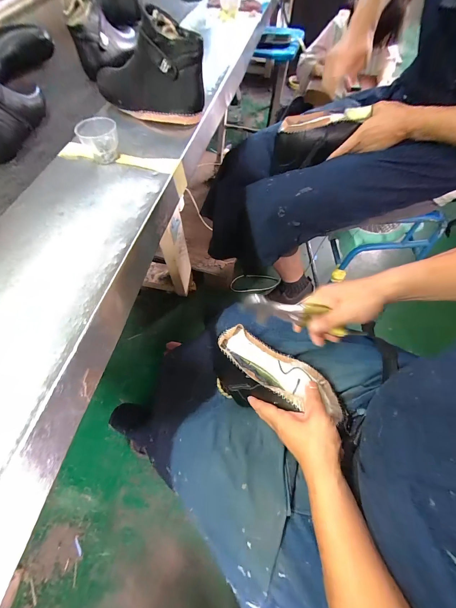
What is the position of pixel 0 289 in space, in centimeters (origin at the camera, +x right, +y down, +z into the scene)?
(-29.6, -1.9, 34.2)

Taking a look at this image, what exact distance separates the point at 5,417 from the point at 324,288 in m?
0.41

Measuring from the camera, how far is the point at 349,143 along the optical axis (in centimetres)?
59.9

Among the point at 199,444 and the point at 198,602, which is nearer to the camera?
the point at 199,444

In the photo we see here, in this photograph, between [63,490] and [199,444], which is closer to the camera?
[199,444]

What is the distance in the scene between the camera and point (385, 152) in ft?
1.89

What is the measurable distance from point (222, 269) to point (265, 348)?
0.67 metres

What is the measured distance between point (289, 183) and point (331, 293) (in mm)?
365

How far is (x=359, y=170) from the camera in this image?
0.58 meters

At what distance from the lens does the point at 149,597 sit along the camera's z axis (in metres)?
0.67

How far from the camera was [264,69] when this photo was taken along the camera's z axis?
175.9 cm

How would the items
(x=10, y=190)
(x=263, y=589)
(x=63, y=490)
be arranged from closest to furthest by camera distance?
(x=263, y=589)
(x=10, y=190)
(x=63, y=490)

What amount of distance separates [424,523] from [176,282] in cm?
88.2

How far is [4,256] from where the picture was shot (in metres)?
0.37

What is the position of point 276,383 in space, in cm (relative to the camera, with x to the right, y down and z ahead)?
(7.4, 12.0, 40.3)

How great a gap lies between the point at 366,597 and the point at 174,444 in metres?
0.28

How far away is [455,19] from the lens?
15.52 inches

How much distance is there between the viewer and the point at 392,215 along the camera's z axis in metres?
0.64

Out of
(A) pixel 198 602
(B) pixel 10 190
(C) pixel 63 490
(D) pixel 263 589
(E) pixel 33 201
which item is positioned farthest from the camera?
(C) pixel 63 490

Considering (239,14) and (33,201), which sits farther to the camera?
(239,14)

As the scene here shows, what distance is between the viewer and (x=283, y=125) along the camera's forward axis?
0.61 metres

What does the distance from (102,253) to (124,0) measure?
3.413 ft

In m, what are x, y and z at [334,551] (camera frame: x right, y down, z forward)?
(0.111, 0.256, 0.277)
